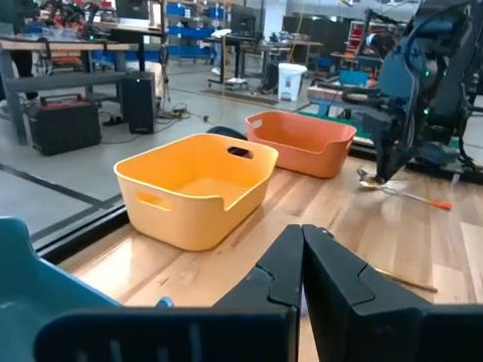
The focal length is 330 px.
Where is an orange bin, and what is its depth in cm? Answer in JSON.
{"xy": [312, 140], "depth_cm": 71.3}
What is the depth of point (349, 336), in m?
0.061
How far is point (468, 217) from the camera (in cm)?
52.6
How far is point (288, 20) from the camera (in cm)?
470.7
